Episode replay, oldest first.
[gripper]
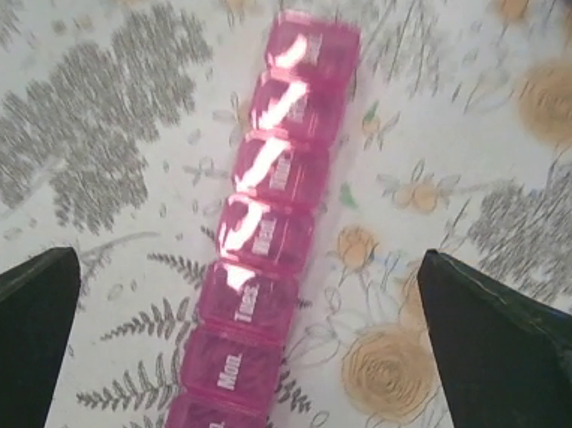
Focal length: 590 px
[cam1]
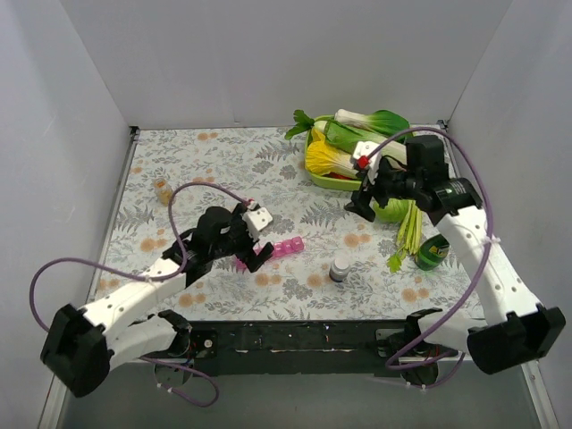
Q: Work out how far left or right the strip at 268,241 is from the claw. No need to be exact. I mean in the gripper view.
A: 7 millimetres to the right
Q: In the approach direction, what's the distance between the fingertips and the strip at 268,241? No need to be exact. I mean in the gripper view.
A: 62 millimetres
